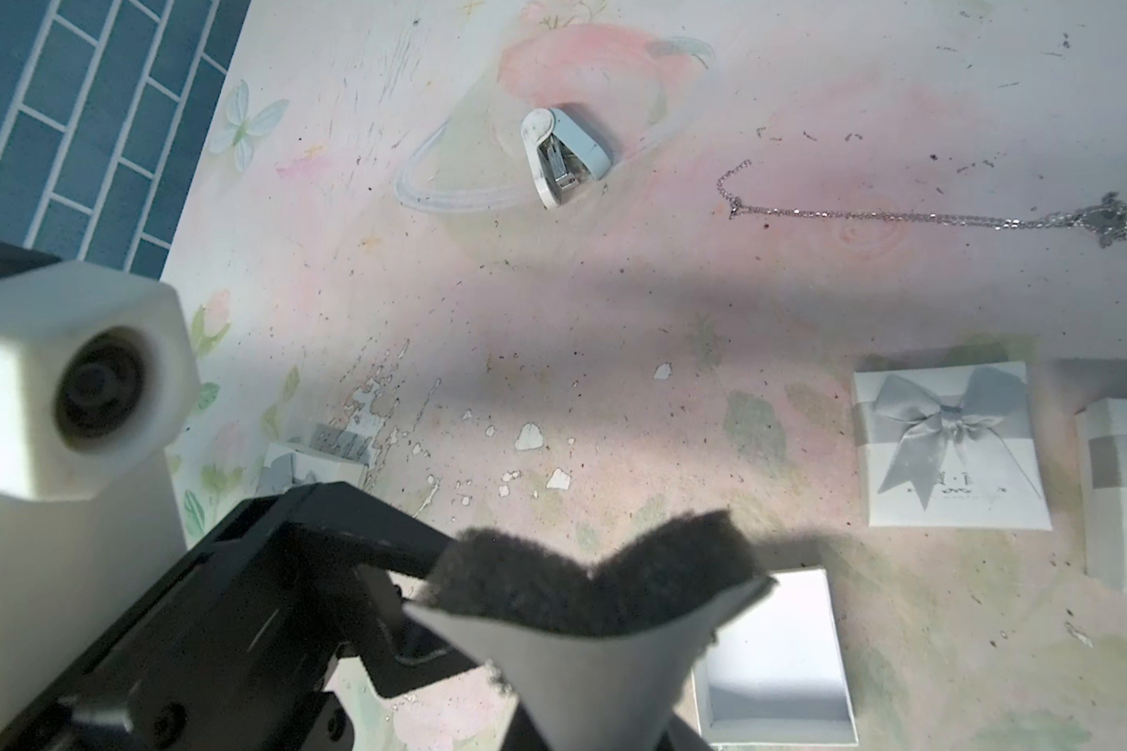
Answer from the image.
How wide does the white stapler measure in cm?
Approximately 4.5 centimetres.
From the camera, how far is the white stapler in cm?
Approximately 38.7 centimetres.
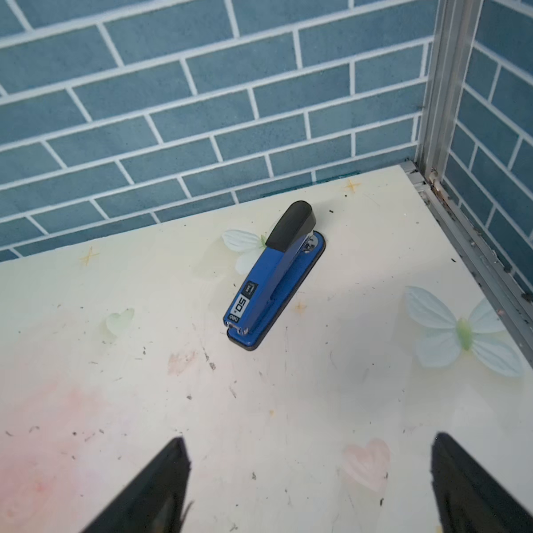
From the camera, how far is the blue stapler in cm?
Approximately 31.8 centimetres.
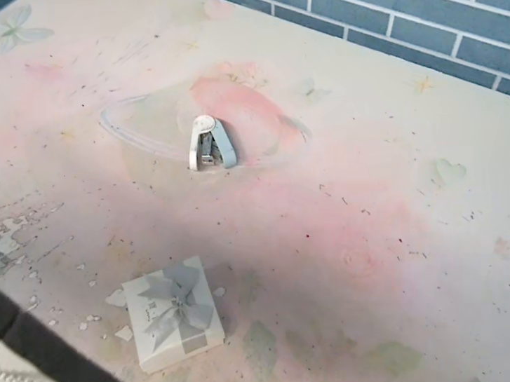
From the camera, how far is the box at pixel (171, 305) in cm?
Approximately 41.9 centimetres.
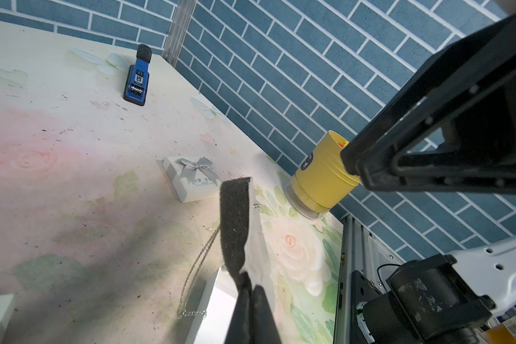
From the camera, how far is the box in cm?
Approximately 30.1 centimetres.
